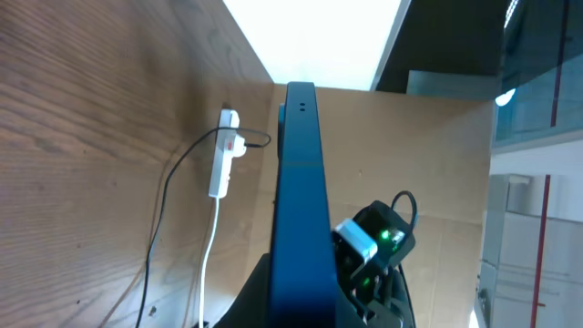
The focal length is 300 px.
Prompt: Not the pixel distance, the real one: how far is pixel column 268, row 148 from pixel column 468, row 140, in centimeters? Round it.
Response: 69 cm

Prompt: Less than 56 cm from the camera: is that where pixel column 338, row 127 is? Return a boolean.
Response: false

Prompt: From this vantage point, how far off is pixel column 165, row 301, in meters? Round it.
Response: 0.55 m

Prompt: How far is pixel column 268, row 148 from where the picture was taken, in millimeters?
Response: 1115 mm

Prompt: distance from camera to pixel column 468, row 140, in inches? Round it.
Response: 38 in

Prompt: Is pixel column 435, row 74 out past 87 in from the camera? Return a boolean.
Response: false

